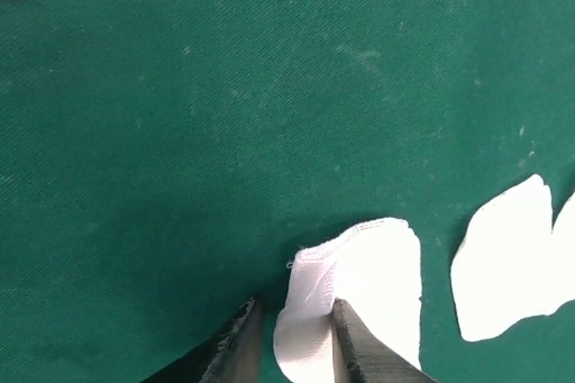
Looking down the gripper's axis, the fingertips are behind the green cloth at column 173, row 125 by 1.3 cm.
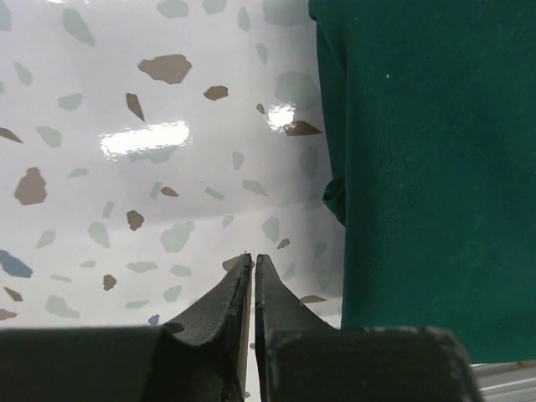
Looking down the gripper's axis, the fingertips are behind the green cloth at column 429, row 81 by 2.1 cm.
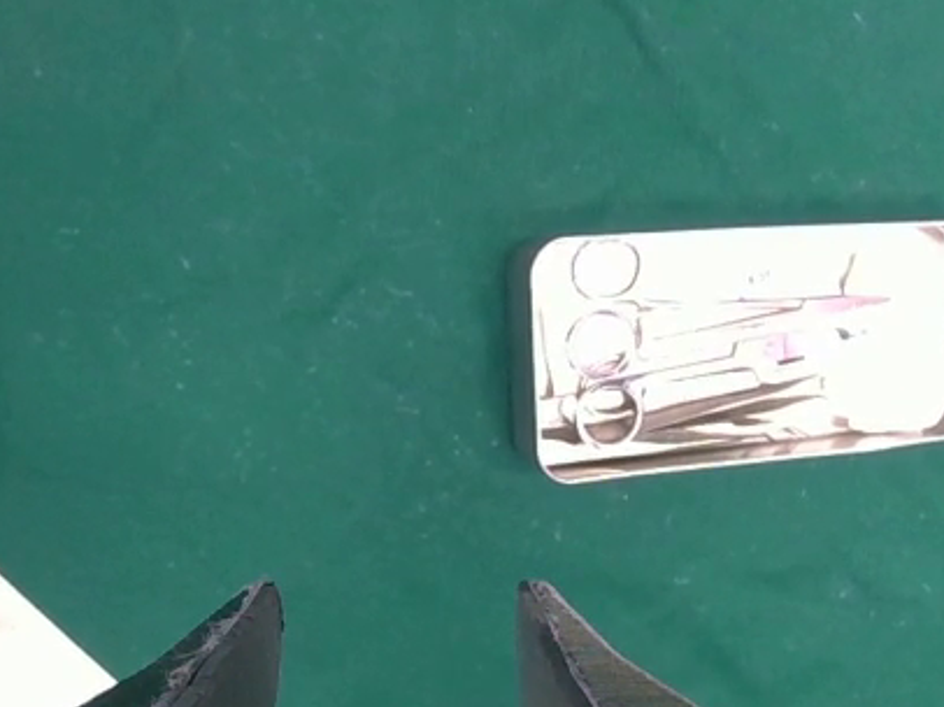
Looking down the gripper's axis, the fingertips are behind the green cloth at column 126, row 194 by 18.2 cm.
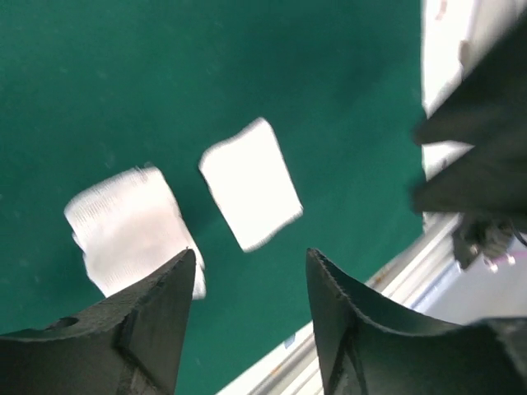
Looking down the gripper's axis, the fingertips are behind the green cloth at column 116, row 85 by 4.9 cm.
